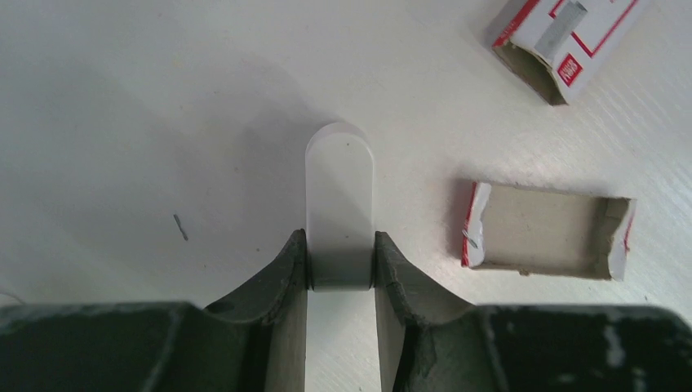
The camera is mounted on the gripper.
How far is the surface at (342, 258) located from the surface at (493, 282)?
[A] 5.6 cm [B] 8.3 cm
[B]
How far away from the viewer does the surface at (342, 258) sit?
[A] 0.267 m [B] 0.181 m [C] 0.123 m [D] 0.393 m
[C]
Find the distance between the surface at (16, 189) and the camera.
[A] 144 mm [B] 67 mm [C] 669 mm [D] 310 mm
[A]
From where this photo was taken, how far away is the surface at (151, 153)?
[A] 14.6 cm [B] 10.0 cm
[A]
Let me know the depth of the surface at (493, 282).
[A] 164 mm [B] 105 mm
[A]
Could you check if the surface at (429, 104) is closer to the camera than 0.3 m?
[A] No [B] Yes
[B]
